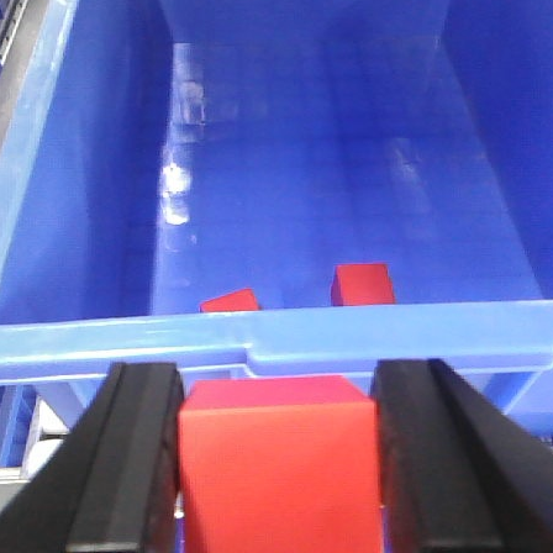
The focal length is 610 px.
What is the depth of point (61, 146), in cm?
34.3
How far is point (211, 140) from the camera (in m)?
0.555
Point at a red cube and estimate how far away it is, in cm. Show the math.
Location: (280, 451)
Edges: (182, 470), (377, 463)
Apparent span = √((377 − 182)² + (470 − 463)²) = 195 px
Real span ≈ 3.1 cm
Depth = focal length × real span / apparent span = 610 × 3.1 / 195 = 9.7 cm
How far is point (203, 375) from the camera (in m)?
0.247
